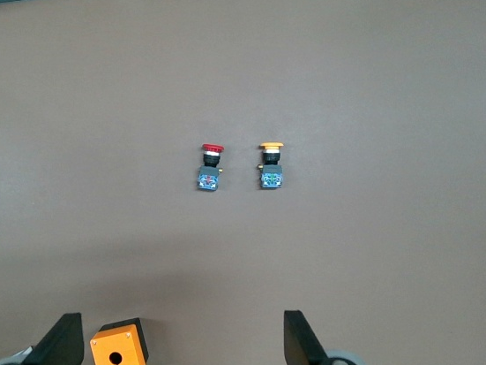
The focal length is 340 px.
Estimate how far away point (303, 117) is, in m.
0.599
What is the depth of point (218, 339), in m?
0.618
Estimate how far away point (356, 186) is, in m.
0.599
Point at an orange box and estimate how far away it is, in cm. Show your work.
Position in the image: (118, 345)
Opposite edges: (93, 358), (145, 345)
Apparent size = √((145 - 93)² + (358 - 345)²) = 54 px
Actual size ≈ 8.7 cm
Depth = focal length × actual size / apparent size = 340 × 8.7 / 54 = 54.8 cm
